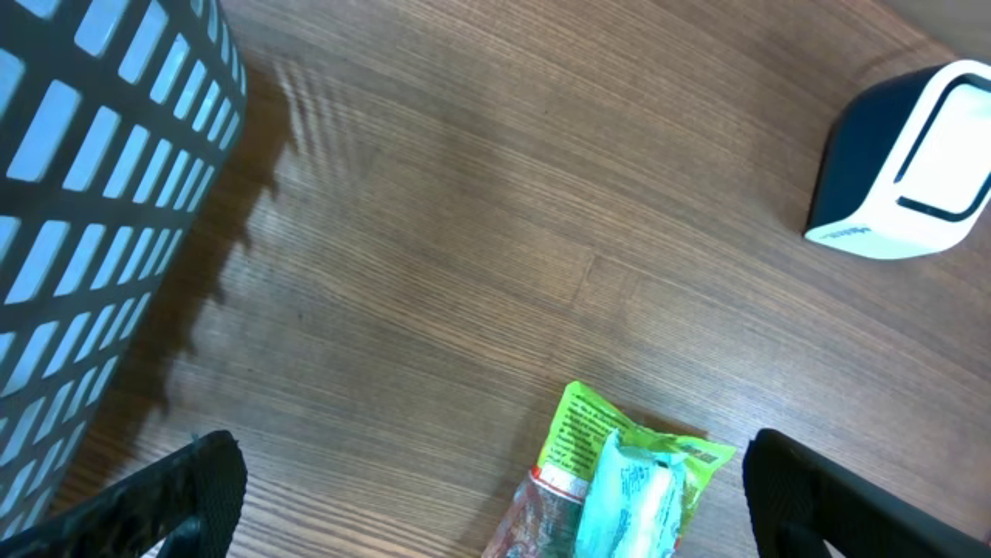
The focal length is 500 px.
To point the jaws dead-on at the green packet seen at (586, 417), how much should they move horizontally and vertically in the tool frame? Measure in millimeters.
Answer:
Go 59 millimeters right and 157 millimeters down.
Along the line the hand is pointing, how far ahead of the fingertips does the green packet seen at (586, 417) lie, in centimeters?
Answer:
Approx. 19.0 centimeters.
